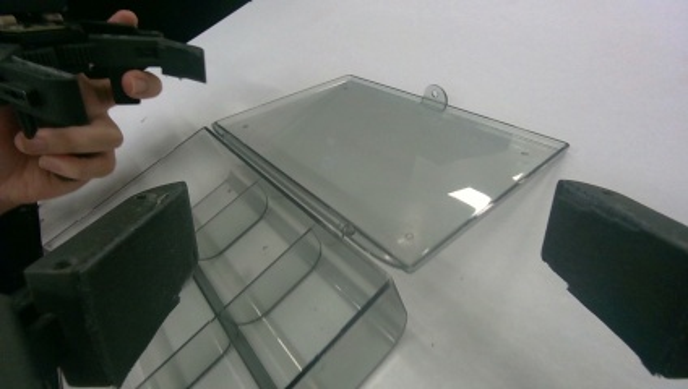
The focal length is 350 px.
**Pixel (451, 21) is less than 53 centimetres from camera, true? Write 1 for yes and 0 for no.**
1

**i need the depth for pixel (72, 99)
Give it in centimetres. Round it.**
17 centimetres.

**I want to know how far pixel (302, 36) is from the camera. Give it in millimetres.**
397 millimetres.

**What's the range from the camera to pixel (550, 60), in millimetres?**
238 millimetres.

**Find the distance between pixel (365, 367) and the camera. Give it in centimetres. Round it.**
15 centimetres.

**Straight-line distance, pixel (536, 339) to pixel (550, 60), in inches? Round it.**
8 inches.

